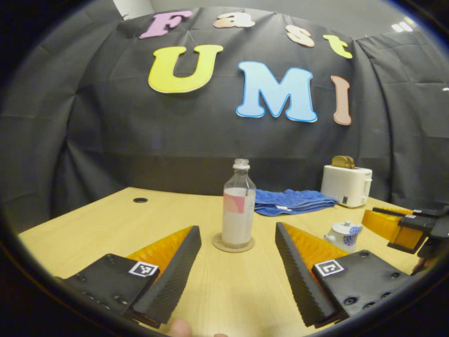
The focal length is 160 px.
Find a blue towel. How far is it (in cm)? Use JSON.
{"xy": [292, 202], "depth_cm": 54.9}
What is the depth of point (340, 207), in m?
0.530
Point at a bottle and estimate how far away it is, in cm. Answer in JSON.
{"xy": [240, 188], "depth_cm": 29.2}
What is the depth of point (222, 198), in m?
0.653
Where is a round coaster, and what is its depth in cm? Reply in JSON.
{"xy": [217, 240], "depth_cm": 31.9}
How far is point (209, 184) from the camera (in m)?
0.672
